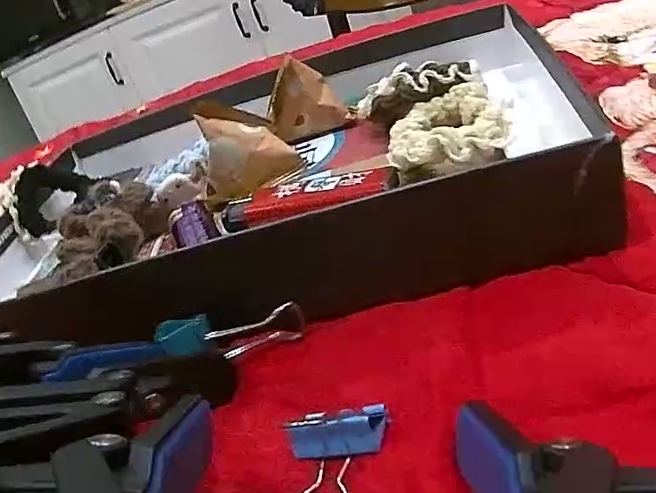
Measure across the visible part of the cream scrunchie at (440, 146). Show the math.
Actual size ≈ 5.5 cm
Edges: (389, 145), (507, 114)
Apparent size = √((507 - 389)² + (145 - 114)²) = 122 px
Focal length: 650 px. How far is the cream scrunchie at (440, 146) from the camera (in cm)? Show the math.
Depth = focal length × actual size / apparent size = 650 × 5.5 / 122 = 29.3 cm
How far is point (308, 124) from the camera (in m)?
0.370
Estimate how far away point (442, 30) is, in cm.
38.4
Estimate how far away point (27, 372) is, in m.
0.203
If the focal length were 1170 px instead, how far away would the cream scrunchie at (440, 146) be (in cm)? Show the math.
Depth = focal length × actual size / apparent size = 1170 × 5.5 / 122 = 52.7 cm
